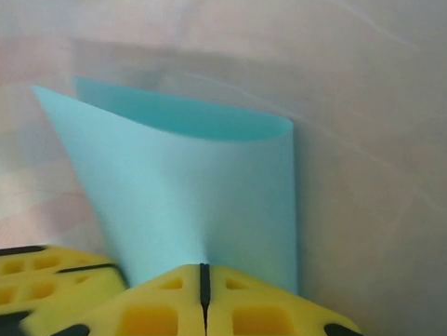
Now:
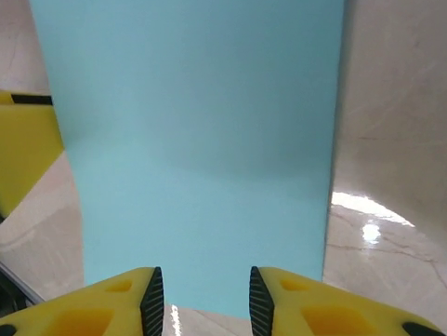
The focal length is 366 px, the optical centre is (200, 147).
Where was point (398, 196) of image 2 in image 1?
out of view
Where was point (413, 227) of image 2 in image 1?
out of view
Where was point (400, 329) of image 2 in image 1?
on the gripper
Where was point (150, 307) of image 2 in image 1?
on the gripper
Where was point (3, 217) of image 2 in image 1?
moved
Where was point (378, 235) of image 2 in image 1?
out of view
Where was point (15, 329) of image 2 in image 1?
on the gripper
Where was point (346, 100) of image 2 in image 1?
out of view
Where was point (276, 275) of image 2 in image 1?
on the gripper
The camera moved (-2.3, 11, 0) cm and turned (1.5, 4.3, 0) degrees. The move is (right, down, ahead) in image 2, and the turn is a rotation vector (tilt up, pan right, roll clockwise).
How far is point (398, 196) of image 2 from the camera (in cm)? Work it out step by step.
Match in image 1: out of view, so can't triangulate
Depth by eye ≈ 10.3 cm
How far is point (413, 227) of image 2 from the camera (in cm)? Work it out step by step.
Match in image 1: out of view, so can't triangulate
Depth by eye ≈ 10.2 cm
